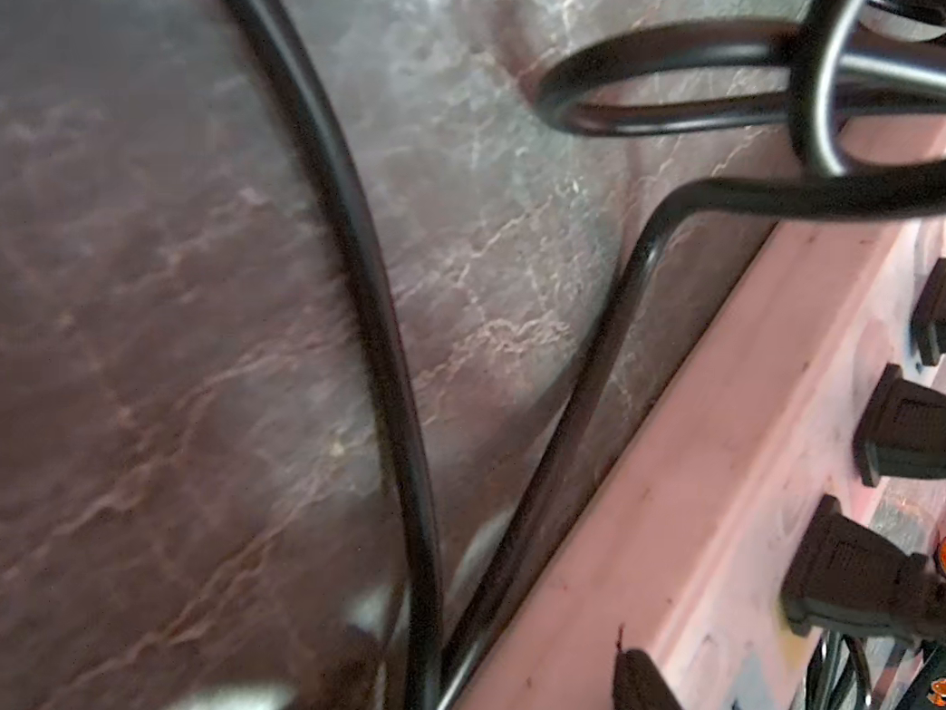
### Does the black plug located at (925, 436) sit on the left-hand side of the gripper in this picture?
No.

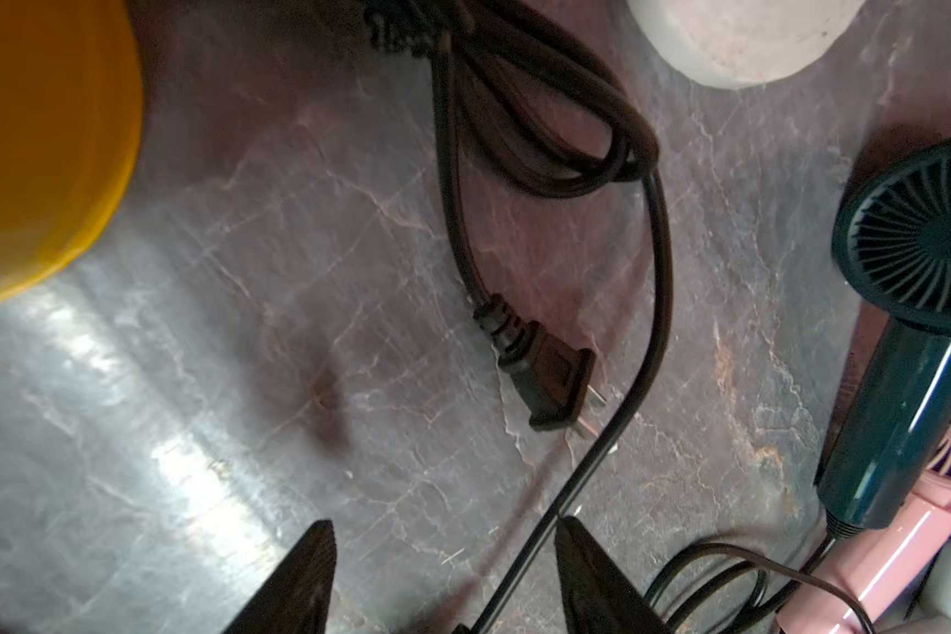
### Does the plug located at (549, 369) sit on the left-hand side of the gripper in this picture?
No.

